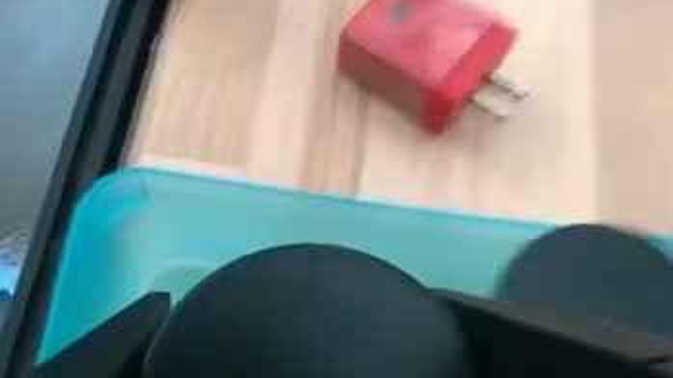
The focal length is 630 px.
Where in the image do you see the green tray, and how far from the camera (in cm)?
(207, 226), 23.0 cm

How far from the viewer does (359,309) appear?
3.21 inches

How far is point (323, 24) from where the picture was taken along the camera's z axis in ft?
0.95

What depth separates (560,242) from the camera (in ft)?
0.48

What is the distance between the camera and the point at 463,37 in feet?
0.84

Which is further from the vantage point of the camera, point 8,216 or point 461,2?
point 8,216

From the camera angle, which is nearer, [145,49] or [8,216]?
[145,49]

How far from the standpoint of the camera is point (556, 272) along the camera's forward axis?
0.470 ft

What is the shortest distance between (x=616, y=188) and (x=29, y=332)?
0.777ft

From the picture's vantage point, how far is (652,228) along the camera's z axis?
262mm

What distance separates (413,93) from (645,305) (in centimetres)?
13.6

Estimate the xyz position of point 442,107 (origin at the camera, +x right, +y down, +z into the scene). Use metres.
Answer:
(0.040, -0.032, 0.256)

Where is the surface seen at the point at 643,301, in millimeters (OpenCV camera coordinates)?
(64, 24, 143)

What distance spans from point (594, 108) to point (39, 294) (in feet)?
0.79

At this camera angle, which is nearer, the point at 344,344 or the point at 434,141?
the point at 344,344

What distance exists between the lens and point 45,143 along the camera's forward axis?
3.756ft

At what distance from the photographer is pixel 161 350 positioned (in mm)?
79

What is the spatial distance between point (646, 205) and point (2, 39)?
51.31 inches
